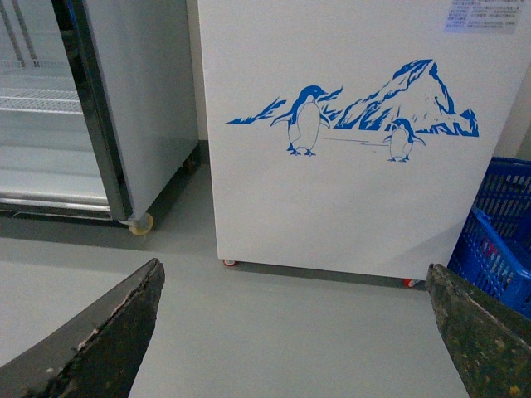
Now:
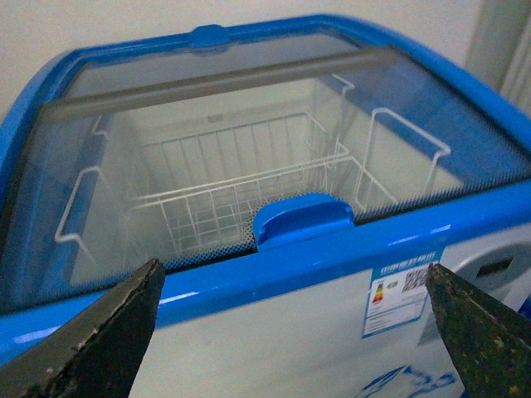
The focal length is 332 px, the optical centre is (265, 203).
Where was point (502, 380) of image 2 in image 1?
on the gripper
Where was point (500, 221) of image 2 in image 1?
out of view
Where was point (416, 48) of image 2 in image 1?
out of view
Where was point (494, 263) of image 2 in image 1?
out of view
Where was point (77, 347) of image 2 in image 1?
on the gripper
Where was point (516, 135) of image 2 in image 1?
out of view
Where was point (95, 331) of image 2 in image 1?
on the gripper
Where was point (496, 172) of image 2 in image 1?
out of view
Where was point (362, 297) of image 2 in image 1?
hidden
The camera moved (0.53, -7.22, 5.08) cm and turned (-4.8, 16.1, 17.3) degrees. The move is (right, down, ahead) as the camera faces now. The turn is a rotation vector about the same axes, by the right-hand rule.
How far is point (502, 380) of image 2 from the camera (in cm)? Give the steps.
Match in image 1: it moves with the camera, so can't triangulate
Depth by eye ≈ 7.2 cm
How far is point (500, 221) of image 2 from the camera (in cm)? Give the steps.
Match in image 1: out of view, so can't triangulate
Depth by eye ≈ 26.4 cm
